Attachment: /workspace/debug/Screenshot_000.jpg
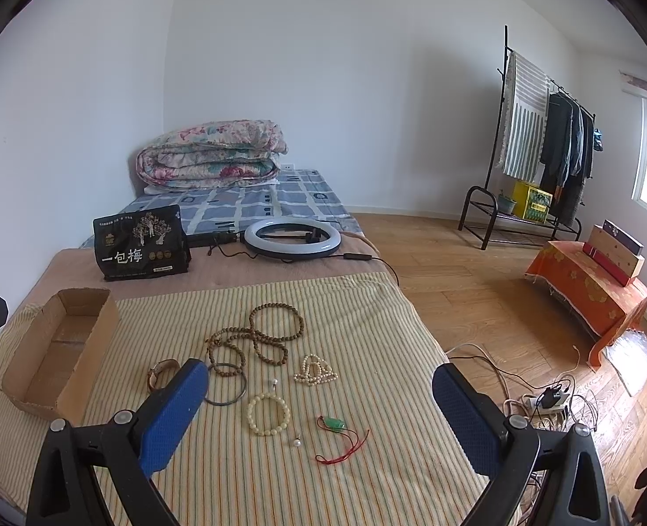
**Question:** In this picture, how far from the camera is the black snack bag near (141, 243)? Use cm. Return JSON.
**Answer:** {"result_cm": 50.8}

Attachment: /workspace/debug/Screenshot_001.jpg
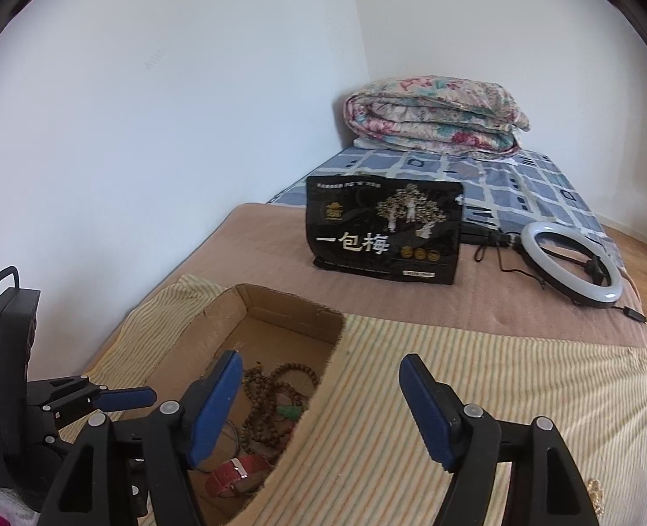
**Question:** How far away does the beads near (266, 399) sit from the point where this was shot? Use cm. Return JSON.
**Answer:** {"result_cm": 26.3}

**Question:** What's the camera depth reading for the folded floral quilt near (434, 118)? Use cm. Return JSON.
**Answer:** {"result_cm": 87.6}

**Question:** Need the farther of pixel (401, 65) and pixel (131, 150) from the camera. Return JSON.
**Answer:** {"result": "pixel (401, 65)"}

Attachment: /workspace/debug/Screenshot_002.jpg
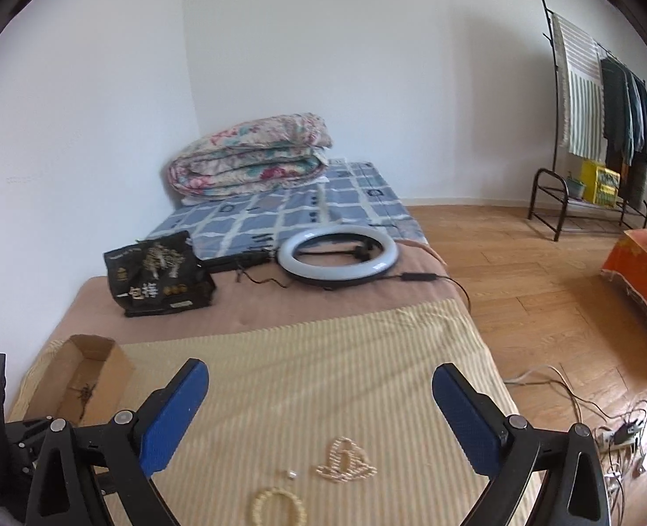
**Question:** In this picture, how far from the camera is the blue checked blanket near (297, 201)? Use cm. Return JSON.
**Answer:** {"result_cm": 99.0}

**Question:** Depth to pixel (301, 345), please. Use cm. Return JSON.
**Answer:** {"result_cm": 38.0}

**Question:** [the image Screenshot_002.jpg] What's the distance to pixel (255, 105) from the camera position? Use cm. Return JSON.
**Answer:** {"result_cm": 136.8}

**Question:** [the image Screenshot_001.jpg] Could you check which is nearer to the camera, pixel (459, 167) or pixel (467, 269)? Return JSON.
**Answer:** {"result": "pixel (467, 269)"}

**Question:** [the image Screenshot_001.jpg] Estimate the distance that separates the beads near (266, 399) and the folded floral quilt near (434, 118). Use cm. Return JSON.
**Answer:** {"result_cm": 105.8}

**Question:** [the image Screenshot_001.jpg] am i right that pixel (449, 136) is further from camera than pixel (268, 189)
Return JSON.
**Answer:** {"result": true}

